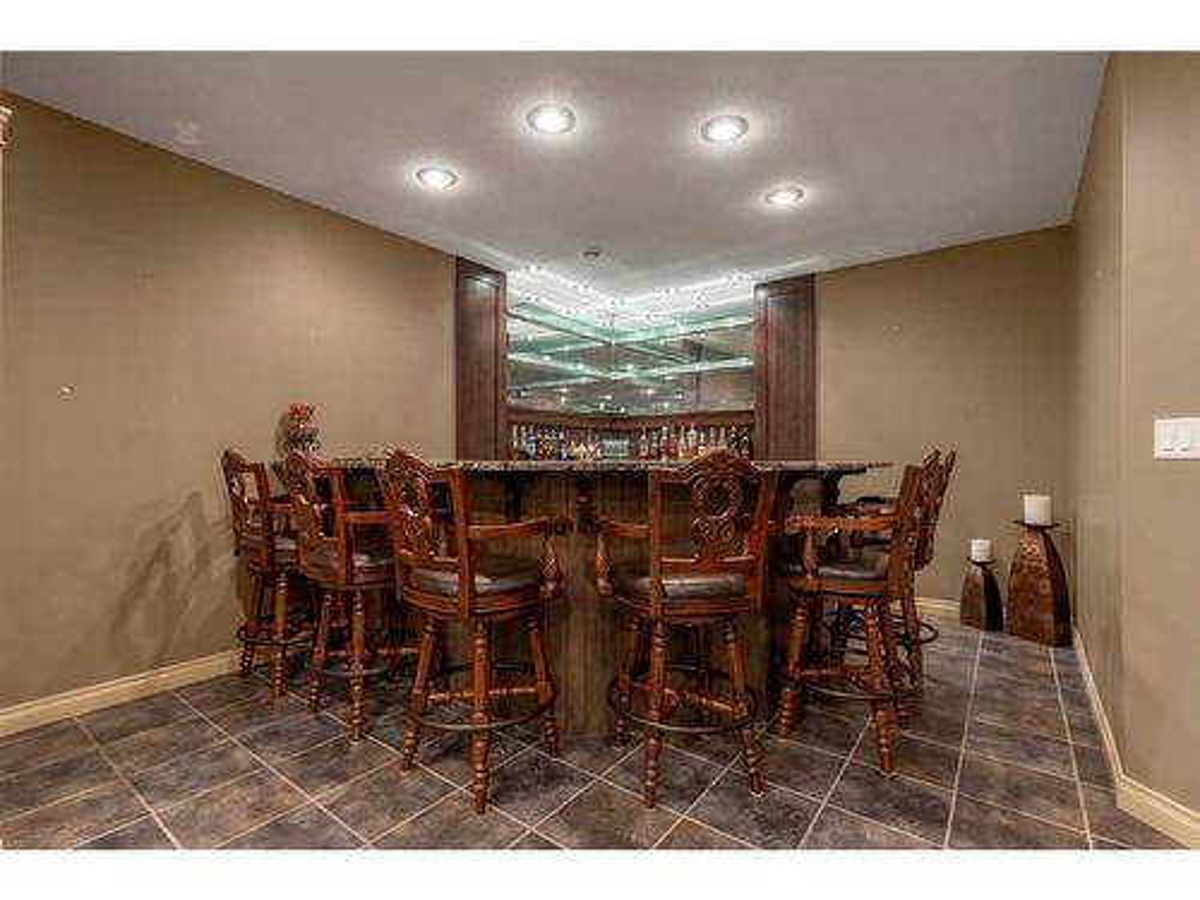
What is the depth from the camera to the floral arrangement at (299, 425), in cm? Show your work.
Opposite edges: (303, 402), (303, 452)
Actual size across the view ≈ 29.0 cm
Apparent size = 452 - 402 = 50 px
Focal length ≈ 570 px
Depth = focal length * actual size / apparent size = 570 * 29.0 / 50 = 330.6 cm
